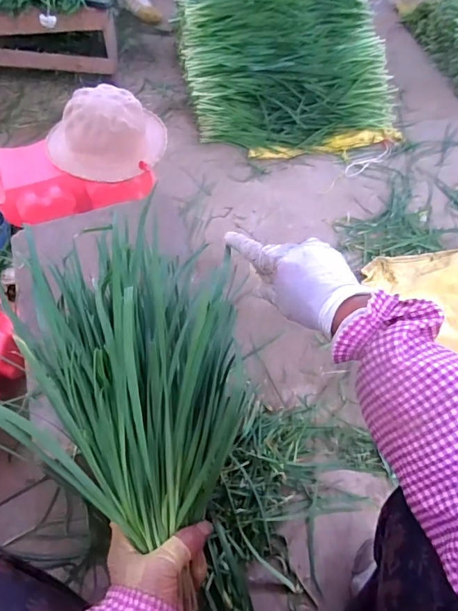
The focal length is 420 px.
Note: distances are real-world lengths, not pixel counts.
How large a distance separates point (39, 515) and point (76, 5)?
125.4 centimetres

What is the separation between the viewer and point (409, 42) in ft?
5.184

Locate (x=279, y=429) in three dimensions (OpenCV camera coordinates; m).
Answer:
(0.089, 0.217, 0.746)

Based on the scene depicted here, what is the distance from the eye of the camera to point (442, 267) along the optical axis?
99.3 cm

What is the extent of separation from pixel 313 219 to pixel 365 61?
531 millimetres

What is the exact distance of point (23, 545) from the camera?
0.662 m

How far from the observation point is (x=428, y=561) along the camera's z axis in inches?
13.99

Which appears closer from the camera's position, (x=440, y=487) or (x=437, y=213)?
(x=440, y=487)

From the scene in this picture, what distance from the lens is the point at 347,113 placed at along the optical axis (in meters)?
1.271

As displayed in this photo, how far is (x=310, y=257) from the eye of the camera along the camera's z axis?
38.6 centimetres

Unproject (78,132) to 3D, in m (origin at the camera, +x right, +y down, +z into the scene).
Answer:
(-0.301, -0.345, 0.843)

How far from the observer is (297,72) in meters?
1.196

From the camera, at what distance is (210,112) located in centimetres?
122.4

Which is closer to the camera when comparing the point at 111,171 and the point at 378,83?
the point at 111,171

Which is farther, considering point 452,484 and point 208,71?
point 208,71

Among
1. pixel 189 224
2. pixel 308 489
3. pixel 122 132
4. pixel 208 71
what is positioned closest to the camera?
pixel 308 489

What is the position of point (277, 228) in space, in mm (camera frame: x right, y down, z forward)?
(121, -194, 1074)

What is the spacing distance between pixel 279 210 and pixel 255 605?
33.21 inches

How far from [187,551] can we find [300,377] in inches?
21.08

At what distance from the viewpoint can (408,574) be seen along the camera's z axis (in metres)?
0.367

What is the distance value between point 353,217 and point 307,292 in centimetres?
79.2

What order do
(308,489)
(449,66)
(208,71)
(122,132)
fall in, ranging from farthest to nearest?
(449,66)
(208,71)
(122,132)
(308,489)

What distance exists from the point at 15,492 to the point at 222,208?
77.2 centimetres
